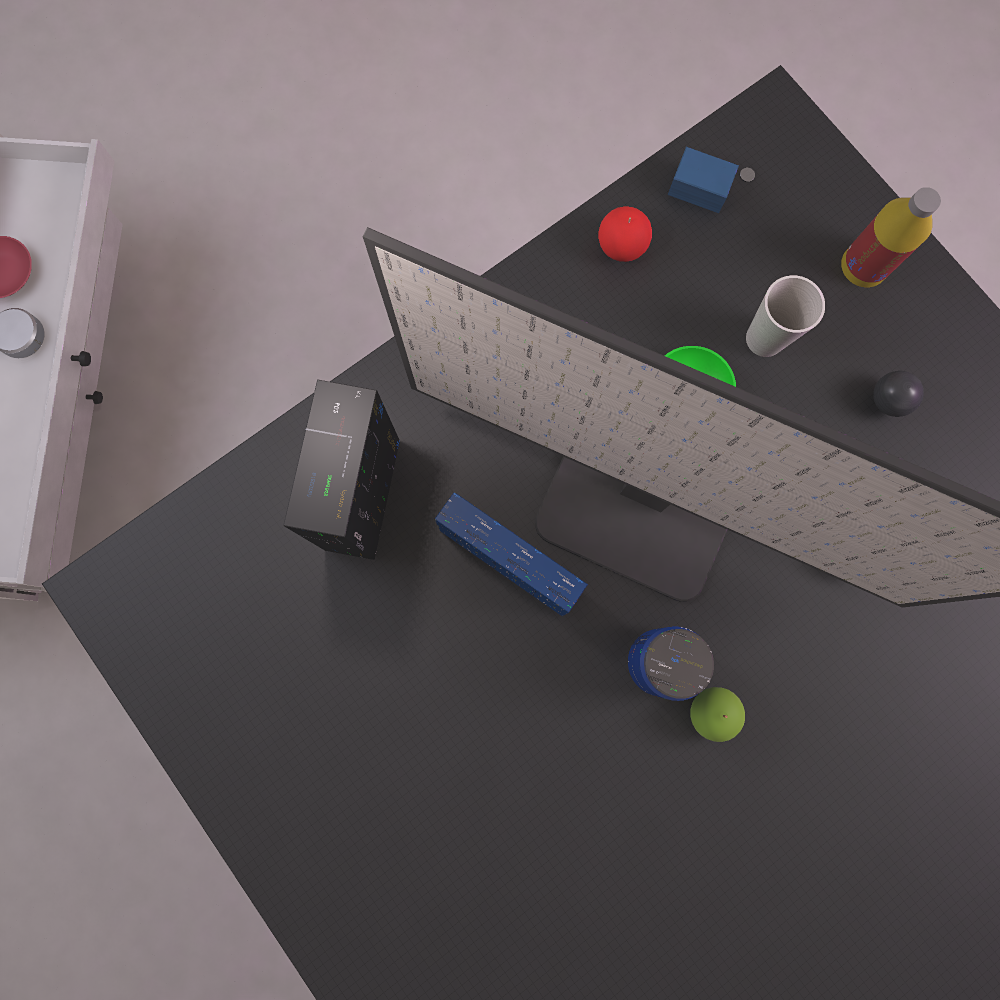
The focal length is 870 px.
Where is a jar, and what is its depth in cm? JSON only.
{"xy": [671, 663], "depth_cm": 92.8}
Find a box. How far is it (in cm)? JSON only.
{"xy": [509, 555], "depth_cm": 96.2}
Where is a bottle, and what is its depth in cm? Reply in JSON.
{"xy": [890, 238], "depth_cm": 101.1}
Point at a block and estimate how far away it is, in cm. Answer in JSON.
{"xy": [703, 180], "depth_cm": 110.5}
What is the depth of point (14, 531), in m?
1.51
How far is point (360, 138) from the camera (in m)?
2.04
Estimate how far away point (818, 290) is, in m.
1.00
